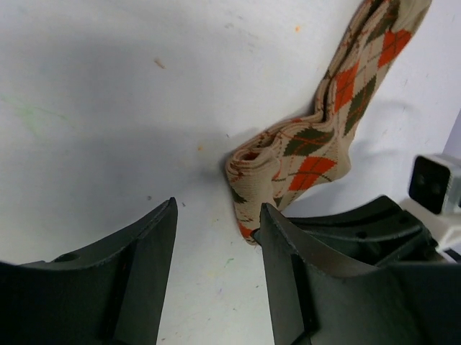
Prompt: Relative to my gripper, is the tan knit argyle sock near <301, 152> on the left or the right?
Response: Right.

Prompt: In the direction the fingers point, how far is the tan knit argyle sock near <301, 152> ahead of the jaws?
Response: 80 mm.

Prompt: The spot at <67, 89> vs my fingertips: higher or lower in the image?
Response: Higher.

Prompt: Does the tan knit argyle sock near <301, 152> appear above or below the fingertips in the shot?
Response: Above.

